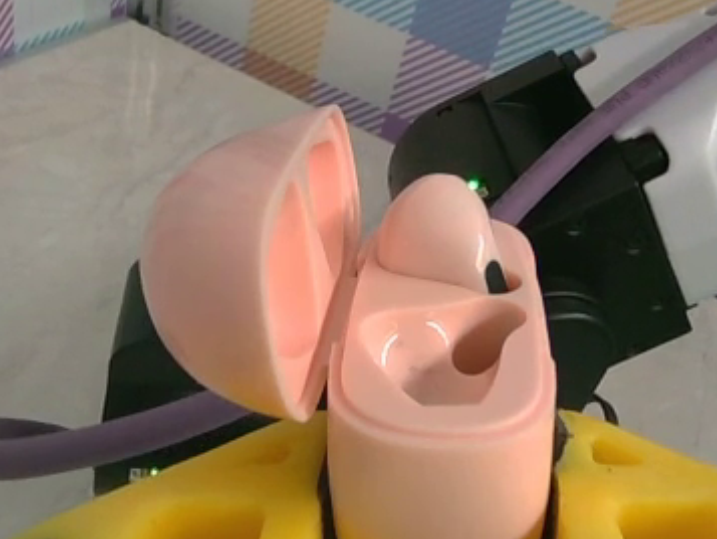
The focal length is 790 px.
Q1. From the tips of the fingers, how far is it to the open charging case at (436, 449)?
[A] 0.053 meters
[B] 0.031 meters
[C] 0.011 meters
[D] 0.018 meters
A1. B

